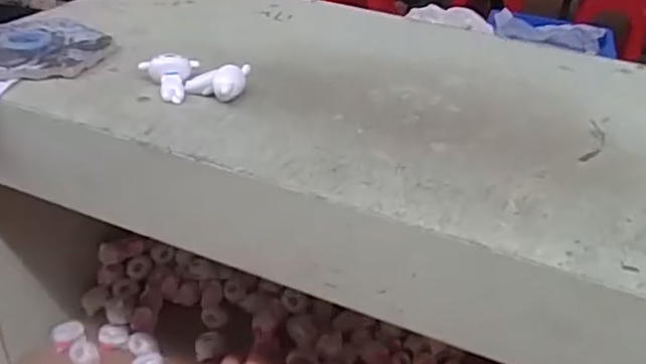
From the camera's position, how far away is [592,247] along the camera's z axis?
26.7cm

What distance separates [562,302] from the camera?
0.860 feet

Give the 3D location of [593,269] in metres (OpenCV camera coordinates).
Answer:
(0.112, 0.036, 0.255)

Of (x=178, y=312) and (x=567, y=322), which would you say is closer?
(x=567, y=322)

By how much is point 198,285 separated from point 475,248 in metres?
0.39

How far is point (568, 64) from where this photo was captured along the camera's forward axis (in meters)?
0.46

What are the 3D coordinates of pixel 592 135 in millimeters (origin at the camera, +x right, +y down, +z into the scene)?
(155, -27, 356)

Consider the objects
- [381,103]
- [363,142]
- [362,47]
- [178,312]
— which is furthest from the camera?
[178,312]

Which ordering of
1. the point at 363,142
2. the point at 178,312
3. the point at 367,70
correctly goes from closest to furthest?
the point at 363,142 < the point at 367,70 < the point at 178,312

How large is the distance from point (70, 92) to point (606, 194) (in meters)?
0.29

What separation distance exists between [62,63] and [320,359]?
1.026 ft

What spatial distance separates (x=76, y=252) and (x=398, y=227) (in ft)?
1.28

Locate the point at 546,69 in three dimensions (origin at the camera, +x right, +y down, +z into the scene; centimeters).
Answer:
(16.0, -8.0, 44.3)

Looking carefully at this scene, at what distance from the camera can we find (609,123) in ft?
1.22

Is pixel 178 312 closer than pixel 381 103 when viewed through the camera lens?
No

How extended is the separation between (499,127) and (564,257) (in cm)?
11.1

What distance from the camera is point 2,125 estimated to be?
0.35 meters

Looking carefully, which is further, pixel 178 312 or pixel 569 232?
pixel 178 312

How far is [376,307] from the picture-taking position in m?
0.30

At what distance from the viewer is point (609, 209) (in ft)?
0.96

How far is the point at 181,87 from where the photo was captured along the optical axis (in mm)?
355

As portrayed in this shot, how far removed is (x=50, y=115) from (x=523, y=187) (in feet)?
0.82

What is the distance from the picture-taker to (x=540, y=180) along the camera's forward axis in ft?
1.01
